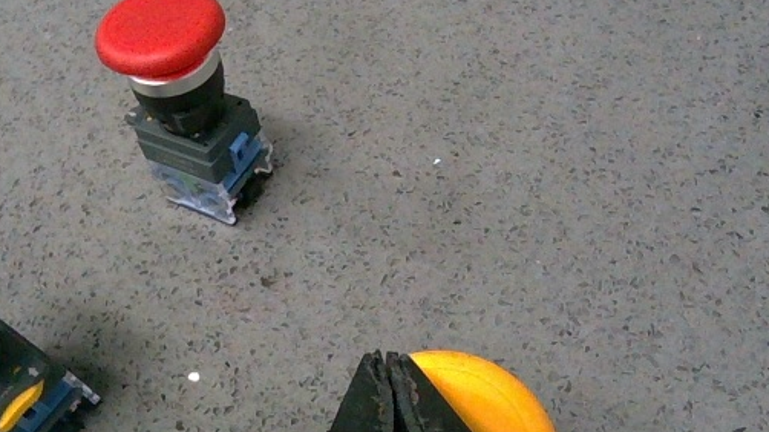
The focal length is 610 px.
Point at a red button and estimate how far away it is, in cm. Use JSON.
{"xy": [158, 34], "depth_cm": 16.6}
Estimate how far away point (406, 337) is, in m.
0.19
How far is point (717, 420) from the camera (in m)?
0.17
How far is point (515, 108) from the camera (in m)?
0.23
